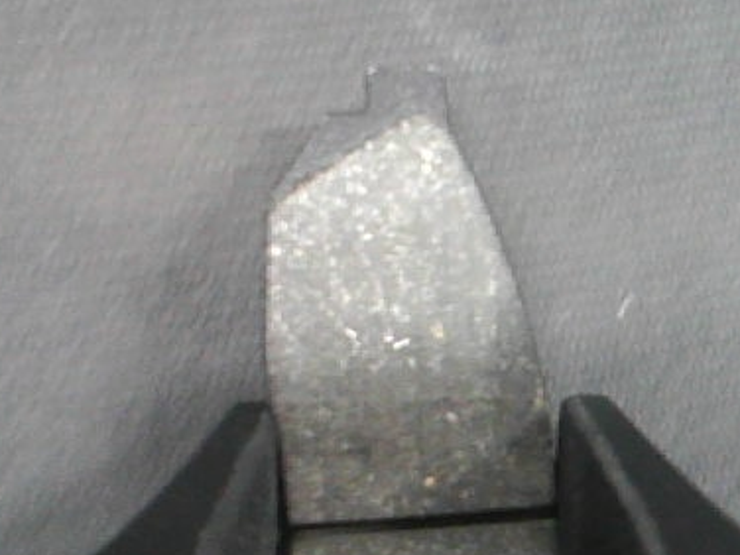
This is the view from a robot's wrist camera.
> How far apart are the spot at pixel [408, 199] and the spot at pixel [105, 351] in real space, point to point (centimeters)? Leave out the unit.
5.0
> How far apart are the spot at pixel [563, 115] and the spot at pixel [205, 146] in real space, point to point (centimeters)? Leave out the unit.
5.5
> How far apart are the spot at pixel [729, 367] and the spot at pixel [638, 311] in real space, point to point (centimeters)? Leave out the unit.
1.8
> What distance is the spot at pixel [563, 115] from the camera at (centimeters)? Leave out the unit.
15.0
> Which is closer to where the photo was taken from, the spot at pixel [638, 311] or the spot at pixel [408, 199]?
spot at pixel [408, 199]
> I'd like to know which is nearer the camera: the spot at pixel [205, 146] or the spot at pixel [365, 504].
spot at pixel [365, 504]
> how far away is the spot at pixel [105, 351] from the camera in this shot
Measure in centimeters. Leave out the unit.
13.7
